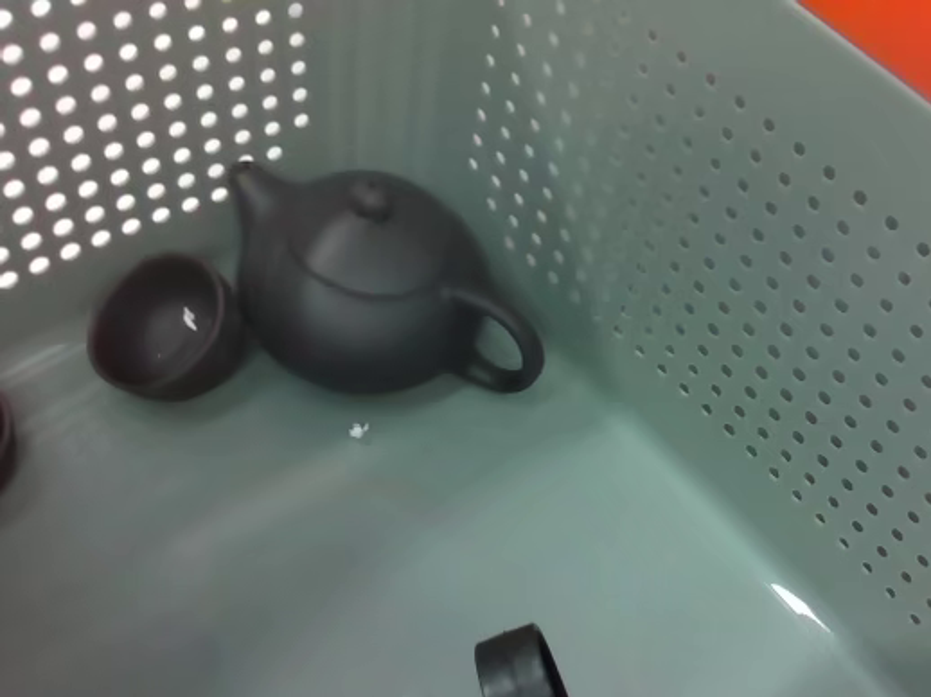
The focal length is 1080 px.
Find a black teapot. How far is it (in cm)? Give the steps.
Position in the image: (365, 291)
Edges: (386, 175), (386, 390)
Apparent size = 390 - 175 = 215 px
True size: about 7.5 cm
Distance = focal length * true size / apparent size = 1080 * 7.5 / 215 = 37.7 cm
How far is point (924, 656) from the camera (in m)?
0.345
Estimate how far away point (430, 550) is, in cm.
35.4
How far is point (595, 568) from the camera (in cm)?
36.4
